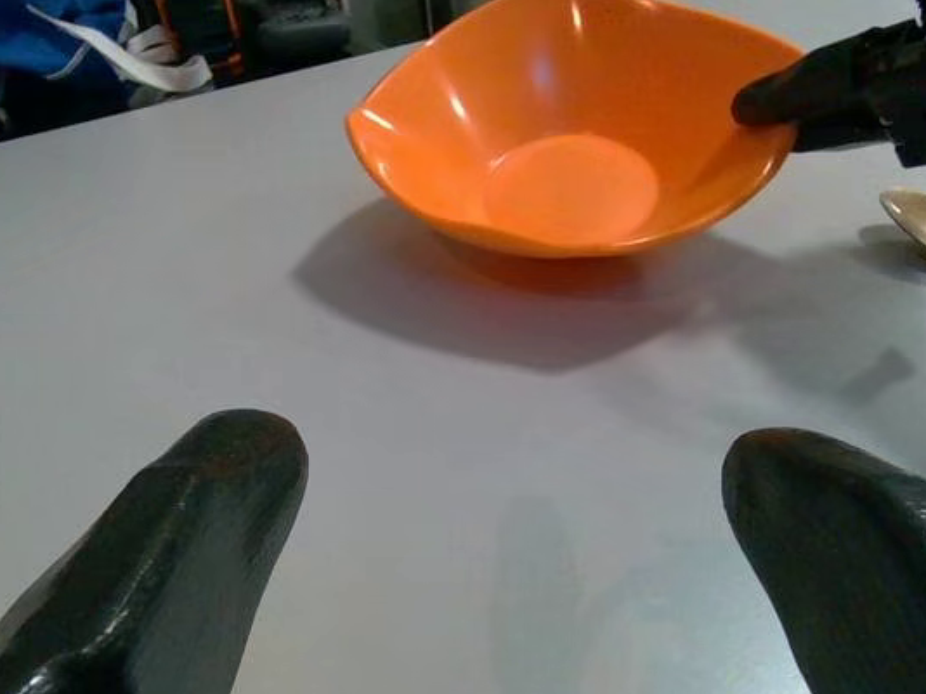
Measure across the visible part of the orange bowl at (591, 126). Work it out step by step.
Actual size ≈ 18.6 cm
Endpoints: (369, 94), (787, 155)
Size in pixels = √((787 - 369)² + (155 - 94)²) = 422 px
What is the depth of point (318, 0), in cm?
70.9
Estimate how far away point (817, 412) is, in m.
0.24
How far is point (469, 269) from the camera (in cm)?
33.0
